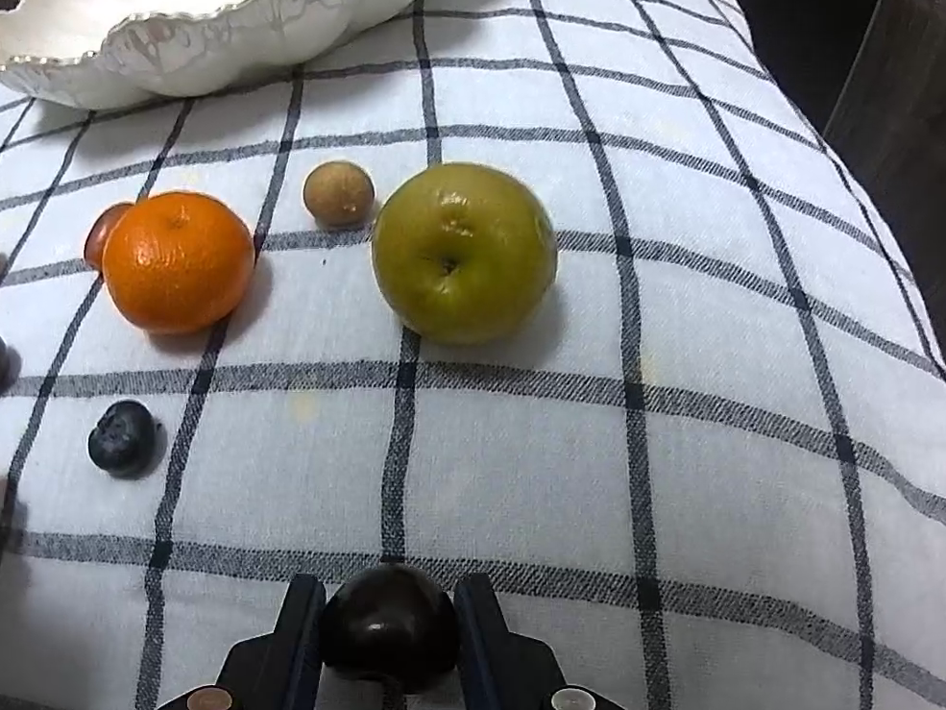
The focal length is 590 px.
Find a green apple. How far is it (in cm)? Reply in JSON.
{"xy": [463, 248], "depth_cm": 13.3}
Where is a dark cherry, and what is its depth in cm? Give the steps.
Location: (388, 625)
Opposite edges: (377, 680), (407, 566)
Apparent size = √((407 − 377)² + (680 − 566)²) = 118 px
True size ≈ 2.3 cm
Depth = focal length × true size / apparent size = 590 × 2.3 / 118 = 11.5 cm
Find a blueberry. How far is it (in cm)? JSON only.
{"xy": [121, 443], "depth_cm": 15.4}
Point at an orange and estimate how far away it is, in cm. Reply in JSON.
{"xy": [180, 257], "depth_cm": 15.4}
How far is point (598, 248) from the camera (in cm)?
17.3
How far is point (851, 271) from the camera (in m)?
0.153
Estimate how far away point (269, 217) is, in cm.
19.9
